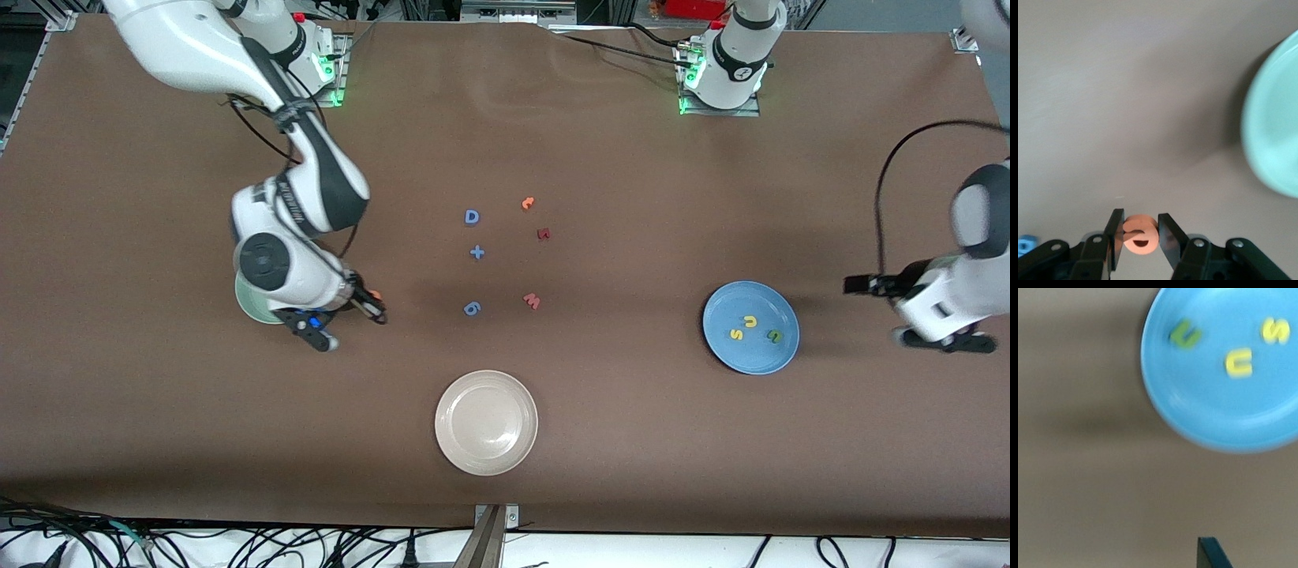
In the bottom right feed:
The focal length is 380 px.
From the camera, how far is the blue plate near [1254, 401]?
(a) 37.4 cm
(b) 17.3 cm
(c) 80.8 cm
a
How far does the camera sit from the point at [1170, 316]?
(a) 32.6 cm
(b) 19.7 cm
a
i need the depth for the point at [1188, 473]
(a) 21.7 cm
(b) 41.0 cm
b
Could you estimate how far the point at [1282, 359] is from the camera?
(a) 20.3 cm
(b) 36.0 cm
b
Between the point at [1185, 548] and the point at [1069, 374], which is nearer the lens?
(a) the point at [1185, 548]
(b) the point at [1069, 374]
b
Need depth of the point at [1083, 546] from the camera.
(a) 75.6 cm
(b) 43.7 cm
b
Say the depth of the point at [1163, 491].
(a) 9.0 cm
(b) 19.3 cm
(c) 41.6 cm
c
